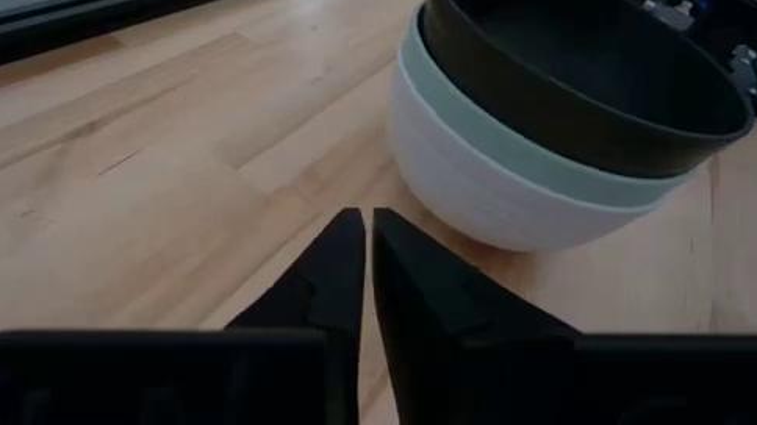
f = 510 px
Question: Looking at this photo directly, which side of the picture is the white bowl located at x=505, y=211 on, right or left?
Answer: Right

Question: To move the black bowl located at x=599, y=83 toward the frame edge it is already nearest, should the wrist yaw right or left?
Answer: Left

